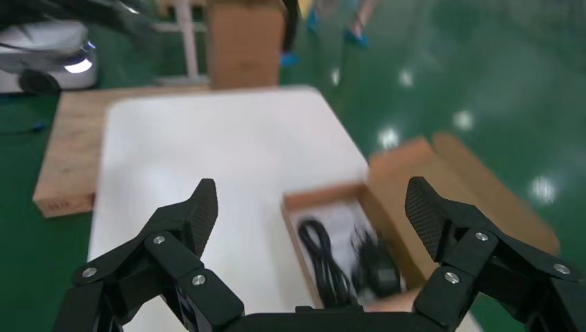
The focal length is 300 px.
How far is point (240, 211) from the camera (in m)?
0.579
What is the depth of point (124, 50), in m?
2.259
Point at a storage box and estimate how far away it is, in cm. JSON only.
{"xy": [244, 21], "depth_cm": 105.5}
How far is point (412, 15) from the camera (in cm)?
310.2
